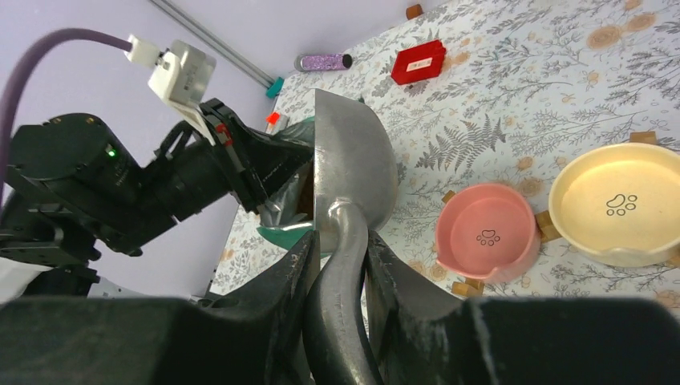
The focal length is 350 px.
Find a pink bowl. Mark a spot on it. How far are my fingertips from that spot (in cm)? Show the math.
Where the fingertips would meet: at (341, 239), depth ≈ 14.9 cm
Pink bowl: at (487, 236), depth ≈ 45.7 cm
Ahead = object depth - fingertip depth = 45.7 - 14.9 = 30.8 cm
Right of the fingertips ≈ 19.2 cm
Down from the fingertips ≈ 3.4 cm
Distance = √(ahead² + right² + down²) = √(30.8² + 19.2² + 3.4²) = 36.5 cm
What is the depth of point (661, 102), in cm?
40.8
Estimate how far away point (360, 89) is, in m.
0.837
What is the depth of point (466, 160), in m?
0.557
